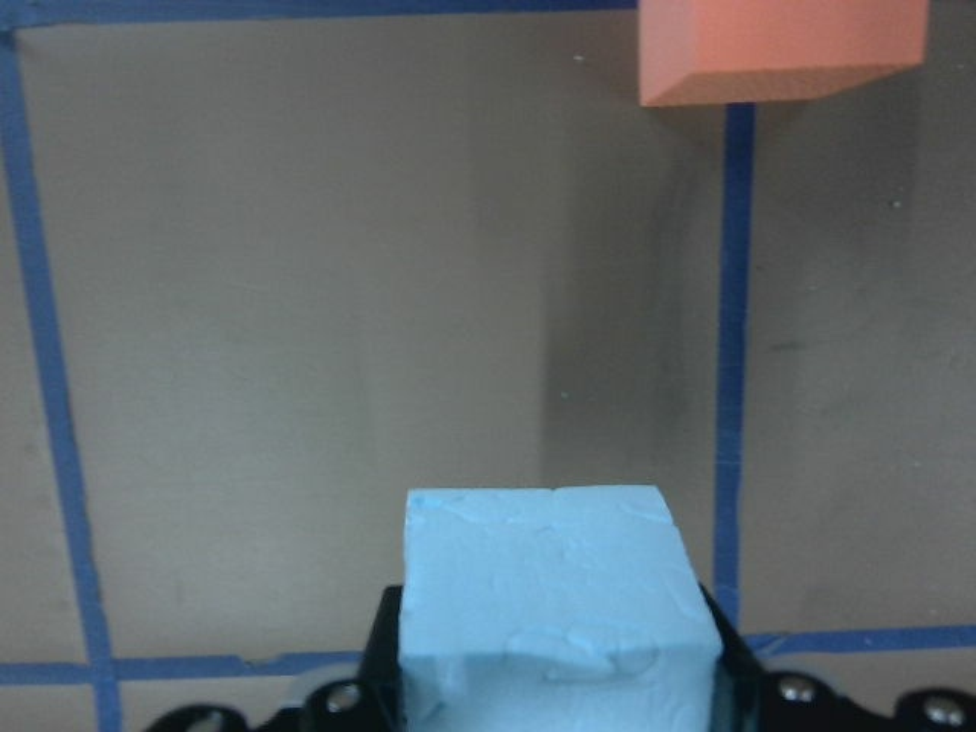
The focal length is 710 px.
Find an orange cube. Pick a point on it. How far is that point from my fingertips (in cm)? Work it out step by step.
Where the fingertips would meet: pixel (543, 621), depth ≈ 16.0 cm
Orange cube: pixel (778, 46), depth ≈ 17.2 cm
Forward = object depth − fingertip depth = 17.2 − 16.0 = 1.2 cm
Right of the fingertips ≈ 5.8 cm
Down from the fingertips ≈ -13.6 cm
Straight-line distance = √(forward² + right² + down²) = √(1.2² + 5.8² + (-13.6)²) = 14.8 cm
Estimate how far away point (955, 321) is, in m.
0.247
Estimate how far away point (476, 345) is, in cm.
24.7
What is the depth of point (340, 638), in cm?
26.8
